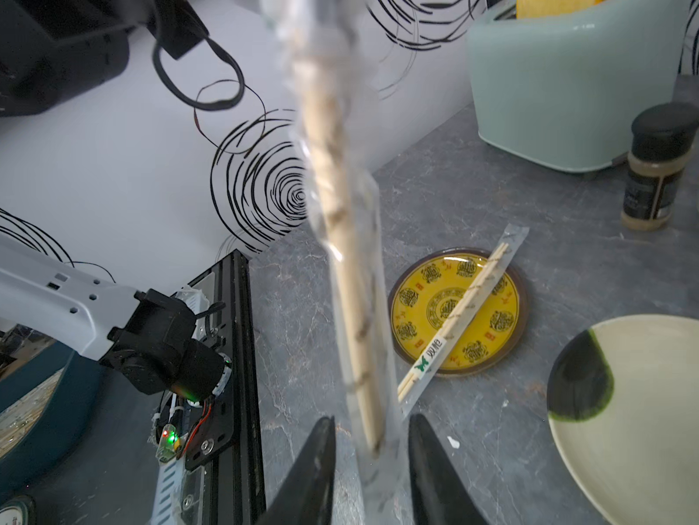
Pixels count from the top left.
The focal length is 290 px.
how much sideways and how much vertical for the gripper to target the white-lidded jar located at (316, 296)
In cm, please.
This photo doesn't show any white-lidded jar.
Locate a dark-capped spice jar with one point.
(654, 167)
